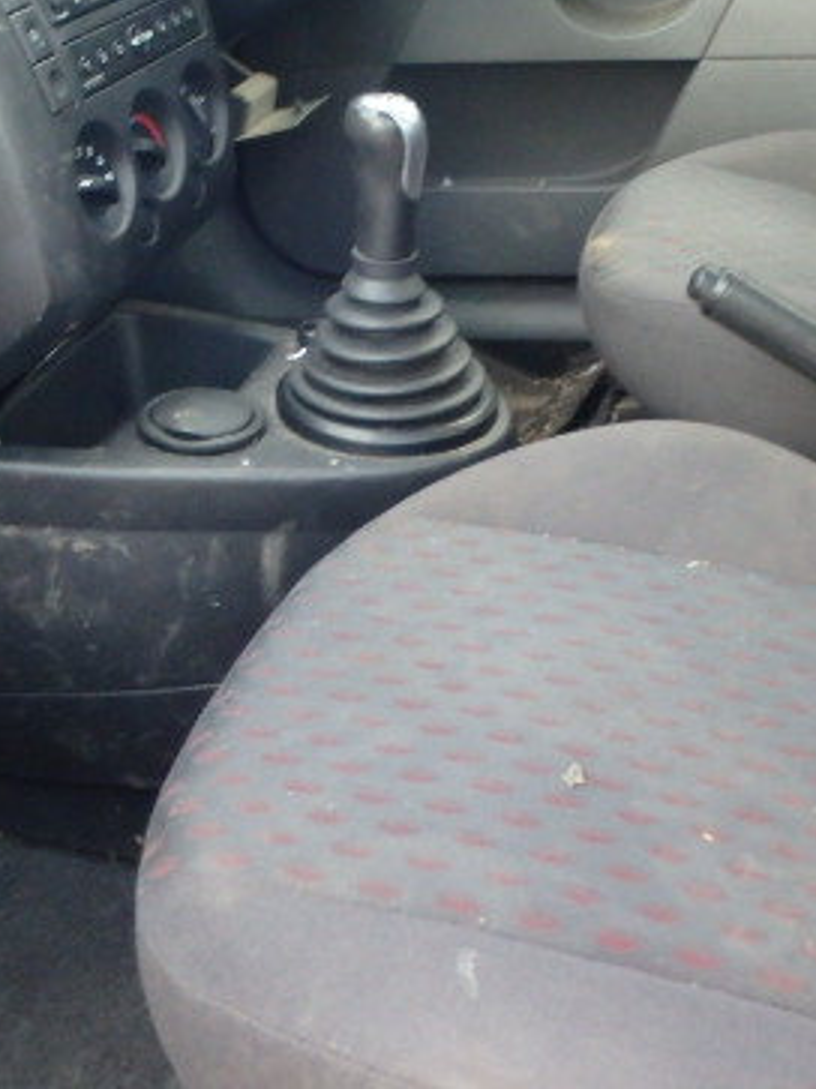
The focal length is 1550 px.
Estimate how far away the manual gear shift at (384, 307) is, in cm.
94.0
